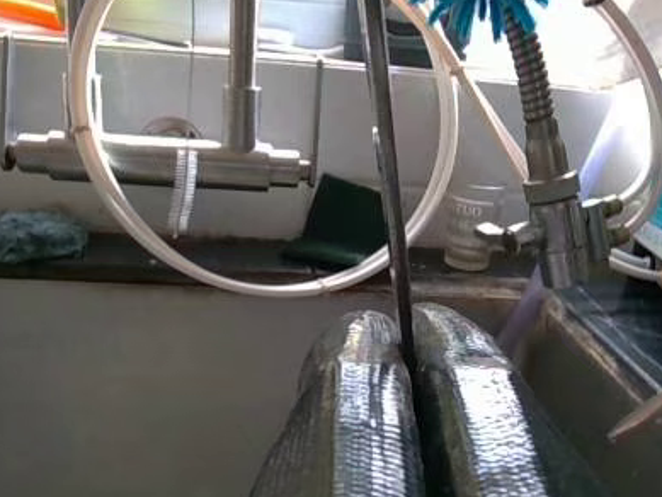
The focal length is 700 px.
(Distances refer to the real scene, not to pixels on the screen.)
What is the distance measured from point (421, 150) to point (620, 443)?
9.15 inches

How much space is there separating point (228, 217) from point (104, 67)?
0.409ft

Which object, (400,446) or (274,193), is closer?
(400,446)

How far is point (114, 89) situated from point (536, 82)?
0.28 meters

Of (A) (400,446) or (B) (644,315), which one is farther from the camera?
(B) (644,315)

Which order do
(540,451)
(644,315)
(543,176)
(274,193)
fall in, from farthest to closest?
(274,193) → (644,315) → (543,176) → (540,451)

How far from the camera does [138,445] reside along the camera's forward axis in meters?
0.47

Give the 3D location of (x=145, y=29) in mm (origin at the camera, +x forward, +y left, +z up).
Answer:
(457, 122, 144)

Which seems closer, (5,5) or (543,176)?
(543,176)

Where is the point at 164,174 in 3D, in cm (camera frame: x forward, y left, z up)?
(41.9, 10.2, 4.5)

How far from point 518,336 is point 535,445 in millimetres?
407

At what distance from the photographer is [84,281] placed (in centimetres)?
42.3

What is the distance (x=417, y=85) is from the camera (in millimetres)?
472

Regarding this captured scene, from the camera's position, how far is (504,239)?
318 mm

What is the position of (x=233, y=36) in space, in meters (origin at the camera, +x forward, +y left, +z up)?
(0.414, 0.058, 0.126)

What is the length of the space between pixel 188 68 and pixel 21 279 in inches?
6.72

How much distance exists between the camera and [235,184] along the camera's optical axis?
16.96 inches

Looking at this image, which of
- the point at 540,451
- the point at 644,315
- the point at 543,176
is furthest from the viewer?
the point at 644,315

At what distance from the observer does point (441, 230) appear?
0.49 meters

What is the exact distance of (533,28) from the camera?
28.1cm

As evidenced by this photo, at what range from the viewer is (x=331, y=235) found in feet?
1.56

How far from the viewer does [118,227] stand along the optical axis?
1.498 feet

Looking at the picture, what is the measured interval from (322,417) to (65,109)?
0.39 m
